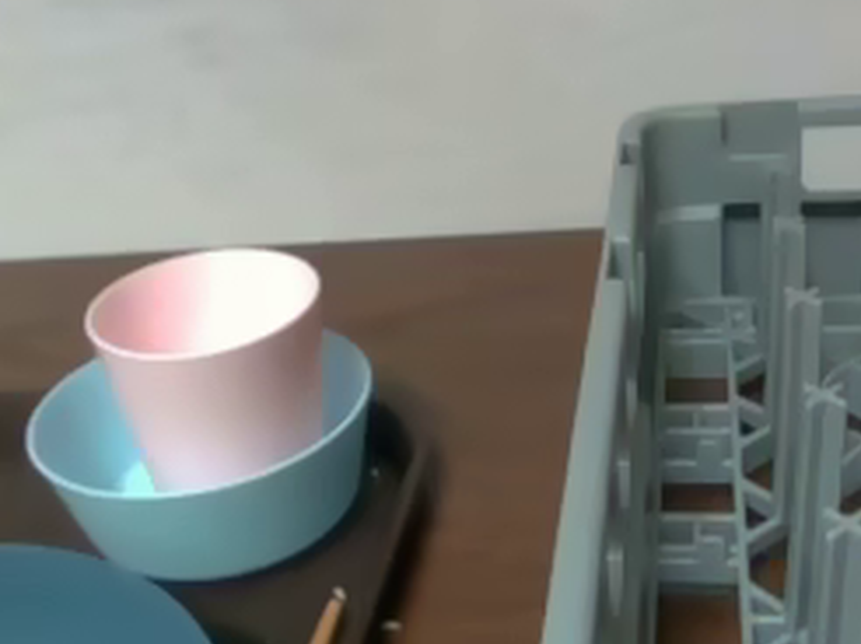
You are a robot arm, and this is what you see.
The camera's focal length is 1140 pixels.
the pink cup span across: 6.7 cm.
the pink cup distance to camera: 33.9 cm.
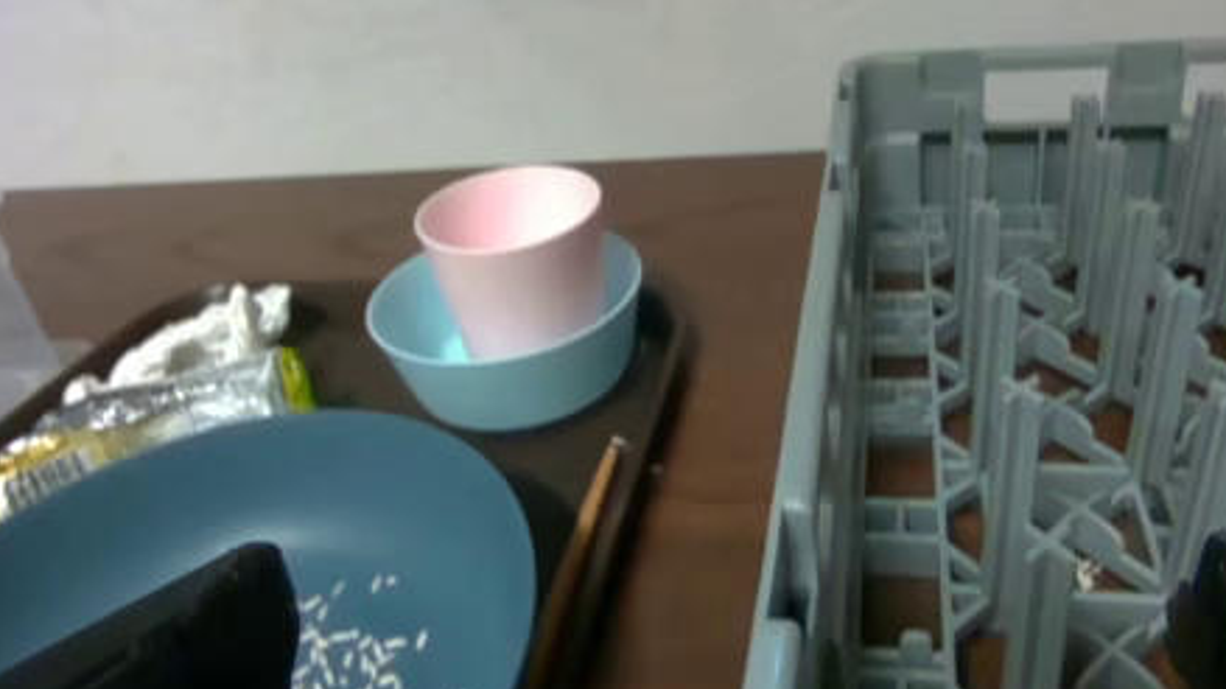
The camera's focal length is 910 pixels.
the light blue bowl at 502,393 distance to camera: 36.1 cm.
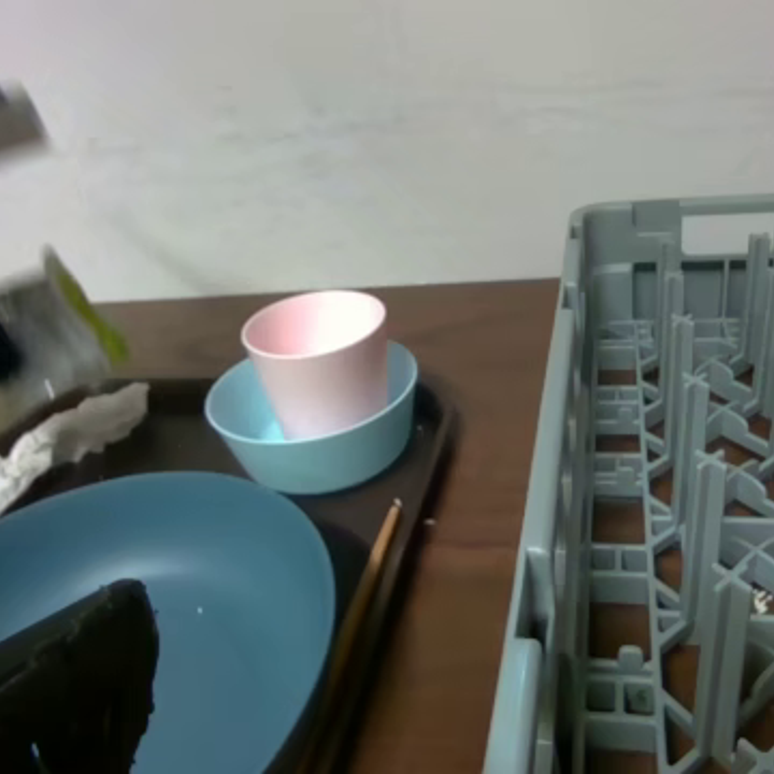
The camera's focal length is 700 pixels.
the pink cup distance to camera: 34.5 cm.
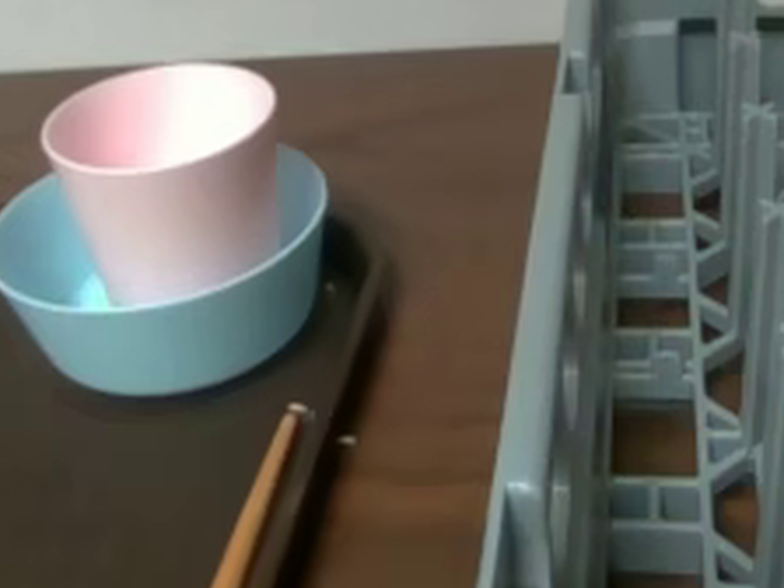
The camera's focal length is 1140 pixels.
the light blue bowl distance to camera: 36.0 cm.
